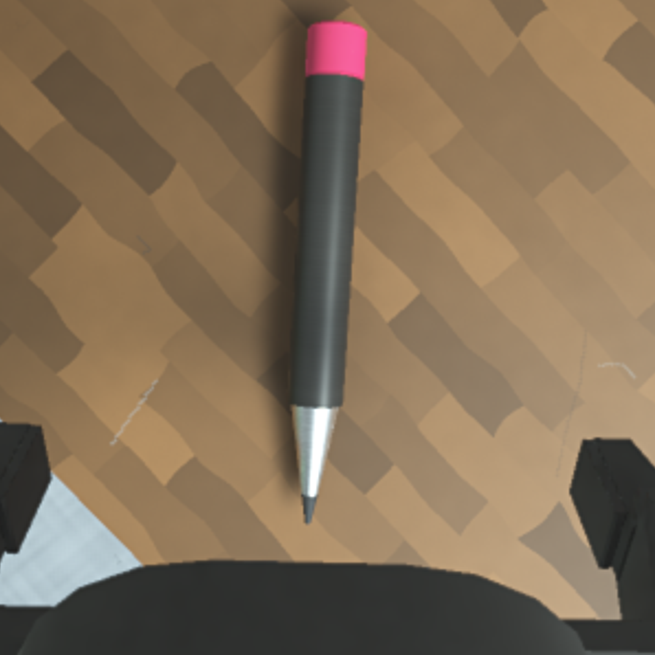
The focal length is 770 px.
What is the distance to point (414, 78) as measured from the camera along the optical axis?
0.230 meters

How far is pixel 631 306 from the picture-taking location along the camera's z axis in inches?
9.27

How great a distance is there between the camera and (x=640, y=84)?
0.229m

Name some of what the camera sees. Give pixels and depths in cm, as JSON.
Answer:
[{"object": "marker", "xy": [324, 242], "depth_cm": 21.8}]

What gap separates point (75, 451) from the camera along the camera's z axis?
24.2 centimetres

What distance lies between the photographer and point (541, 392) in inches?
9.38

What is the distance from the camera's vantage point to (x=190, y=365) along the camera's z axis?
23.9cm

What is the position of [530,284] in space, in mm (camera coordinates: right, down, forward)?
(62, -13, 235)

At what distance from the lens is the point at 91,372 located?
239mm

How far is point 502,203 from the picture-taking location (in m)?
0.233
